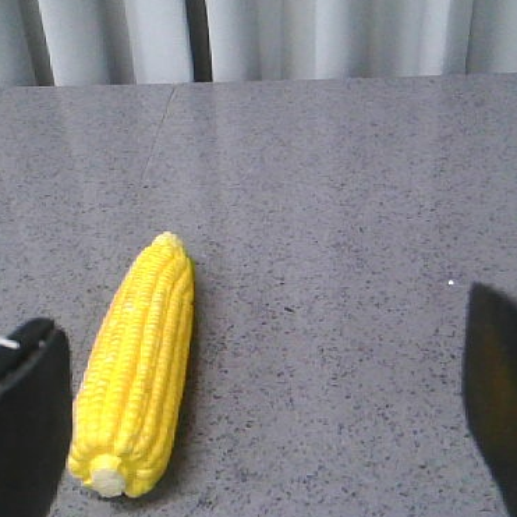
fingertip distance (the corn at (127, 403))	21.9 centimetres.
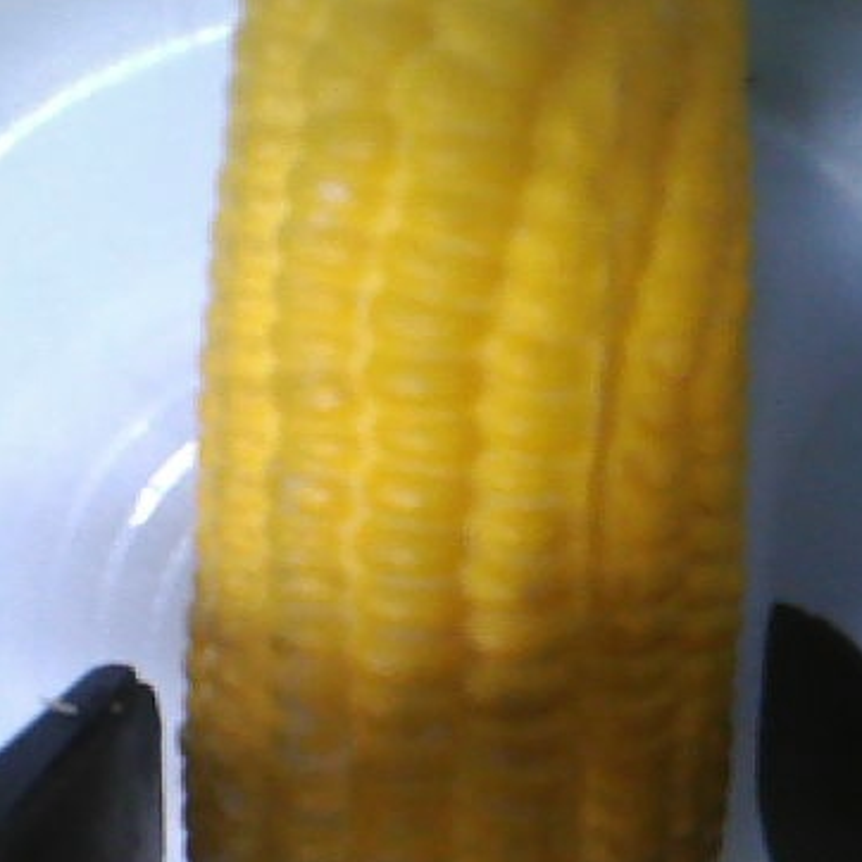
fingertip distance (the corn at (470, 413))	4.8 centimetres.
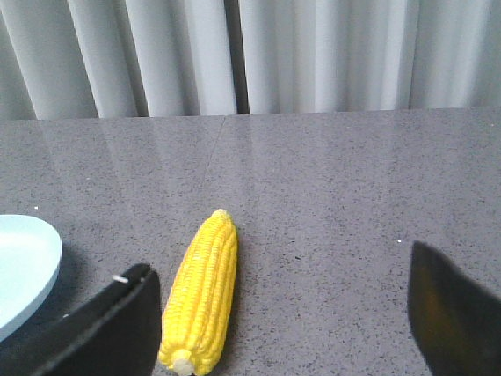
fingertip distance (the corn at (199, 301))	22.8 centimetres.
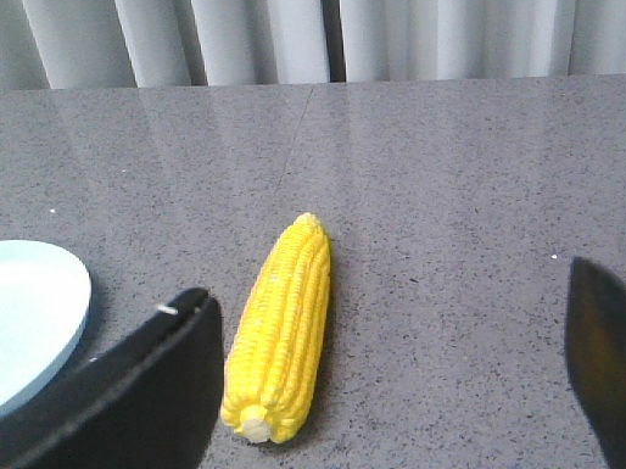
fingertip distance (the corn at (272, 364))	22.0 centimetres.
